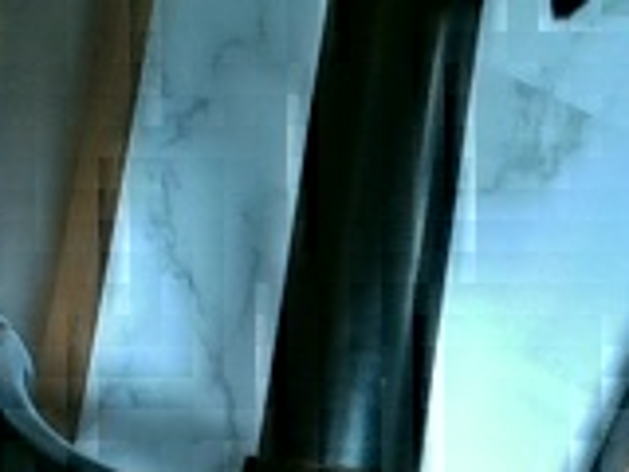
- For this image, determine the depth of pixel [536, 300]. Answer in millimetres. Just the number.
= 235
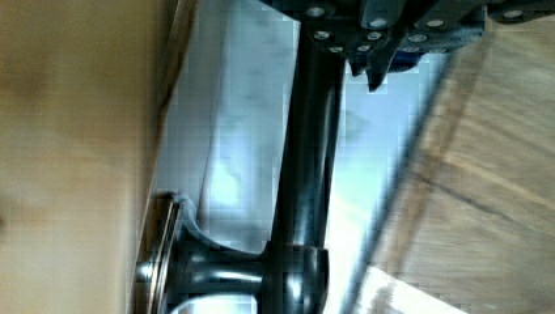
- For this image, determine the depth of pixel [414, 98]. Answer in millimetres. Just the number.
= 246
